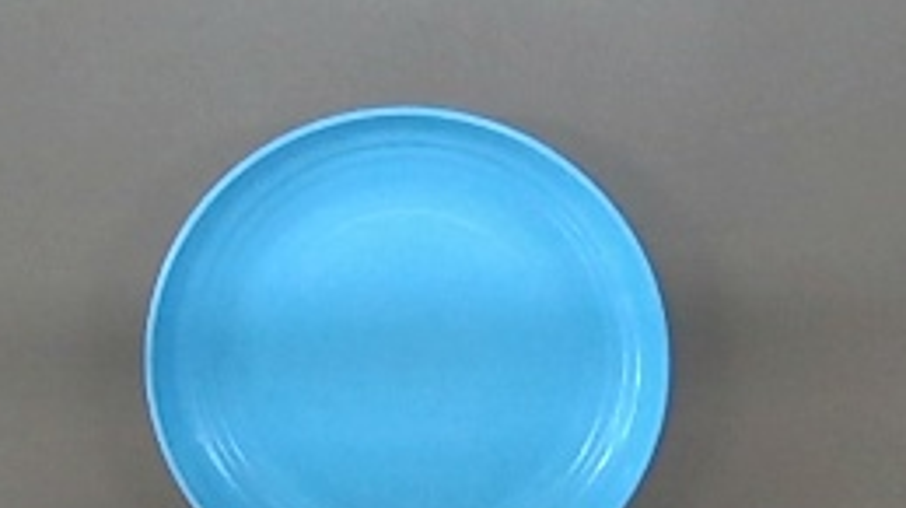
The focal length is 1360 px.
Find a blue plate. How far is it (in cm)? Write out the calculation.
Pixel: (407, 334)
Edges: (148, 362), (666, 362)
Apparent span = 666 - 148 = 518 px
Actual span: about 19.4 cm
Depth = focal length * actual span / apparent span = 1360 * 19.4 / 518 = 50.9 cm
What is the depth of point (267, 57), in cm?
50.5
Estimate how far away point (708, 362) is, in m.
0.532
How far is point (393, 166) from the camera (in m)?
0.508
